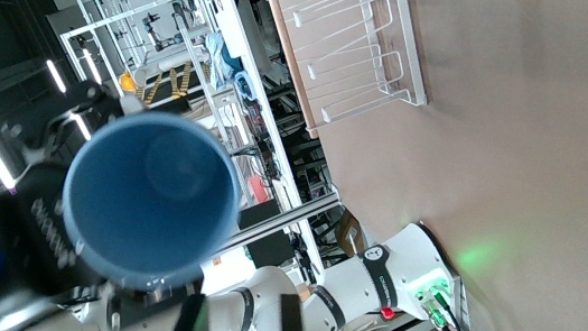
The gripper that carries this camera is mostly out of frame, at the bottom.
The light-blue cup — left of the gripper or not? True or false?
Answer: True
